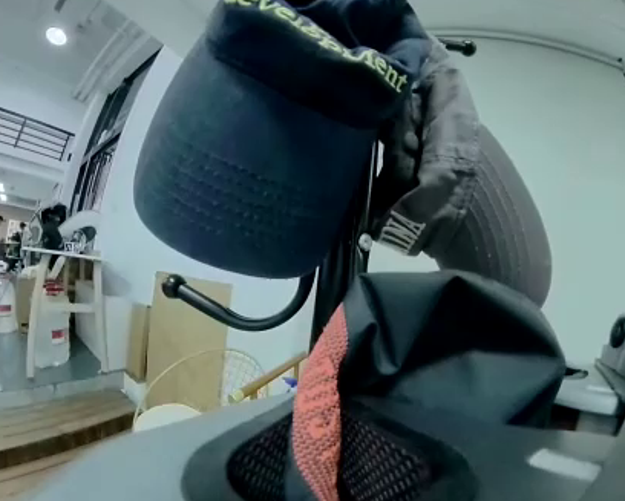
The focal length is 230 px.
**Question:** What's the distance to the spot at pixel (267, 350) from the camera position? I need it in metres.
**Answer:** 0.881 m

**Question:** I'm wondering how far the navy cap at (261, 152) is from the spot at pixel (209, 184). I need it in metres.
**Answer:** 0.023 m

**Question:** How far away from the viewer does the spot at pixel (209, 184) sit? I need it in metres.
**Answer:** 0.085 m

**Question:** Find the depth of the spot at pixel (284, 236). I need it in metres.
**Answer:** 0.099 m

**Question:** Depth to the navy cap at (261, 152), please. I need it in metres.
**Answer:** 0.085 m

**Question:** Camera distance of the spot at pixel (490, 218)? I need it in metres.
**Answer:** 0.121 m

